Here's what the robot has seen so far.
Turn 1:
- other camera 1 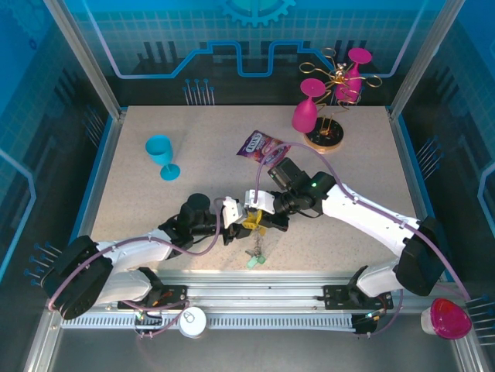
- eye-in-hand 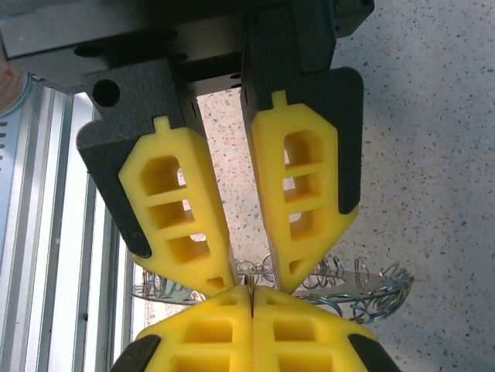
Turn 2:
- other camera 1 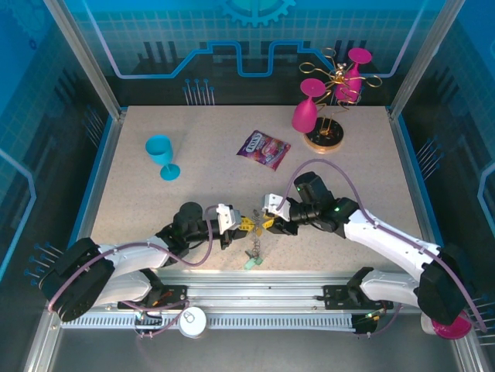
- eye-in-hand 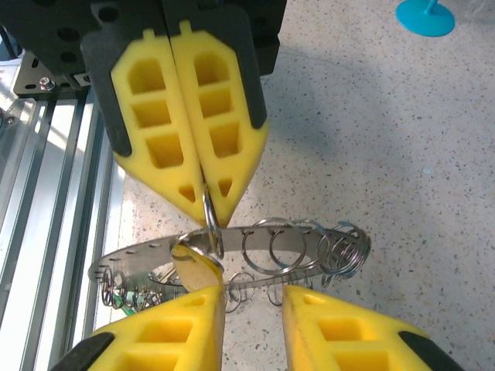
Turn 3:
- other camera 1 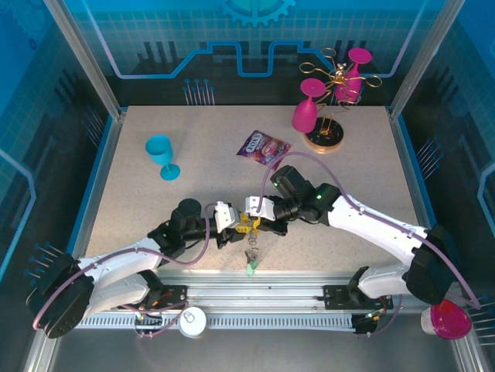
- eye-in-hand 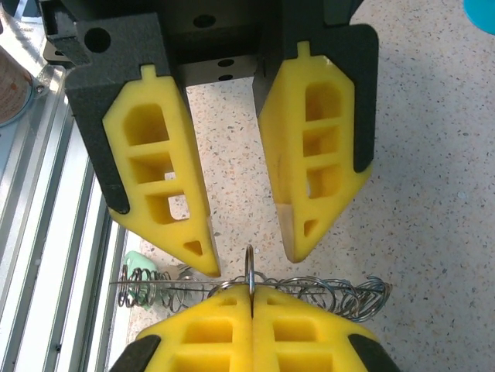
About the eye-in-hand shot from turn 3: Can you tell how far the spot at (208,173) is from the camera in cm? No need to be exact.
Approximately 27 centimetres.
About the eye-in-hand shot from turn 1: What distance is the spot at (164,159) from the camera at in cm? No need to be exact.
Approximately 8 centimetres.
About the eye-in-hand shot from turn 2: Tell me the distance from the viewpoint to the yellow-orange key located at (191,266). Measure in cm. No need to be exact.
Approximately 11 centimetres.
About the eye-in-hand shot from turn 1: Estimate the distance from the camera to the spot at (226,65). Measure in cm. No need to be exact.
Approximately 10 centimetres.
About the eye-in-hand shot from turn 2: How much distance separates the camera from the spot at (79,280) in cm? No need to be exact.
Approximately 23 centimetres.
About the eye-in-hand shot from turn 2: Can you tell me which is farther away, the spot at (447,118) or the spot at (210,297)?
The spot at (447,118).
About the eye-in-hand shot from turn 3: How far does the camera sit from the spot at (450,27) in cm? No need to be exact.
Approximately 33 centimetres.
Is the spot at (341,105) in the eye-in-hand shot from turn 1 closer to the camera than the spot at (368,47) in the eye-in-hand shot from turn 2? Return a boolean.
True
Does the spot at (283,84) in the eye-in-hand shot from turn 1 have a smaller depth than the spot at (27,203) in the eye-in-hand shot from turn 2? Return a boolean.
True
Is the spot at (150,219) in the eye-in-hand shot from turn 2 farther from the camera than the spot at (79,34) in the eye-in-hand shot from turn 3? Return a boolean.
True
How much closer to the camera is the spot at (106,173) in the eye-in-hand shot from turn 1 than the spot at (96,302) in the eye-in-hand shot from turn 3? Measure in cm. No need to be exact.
16 centimetres.
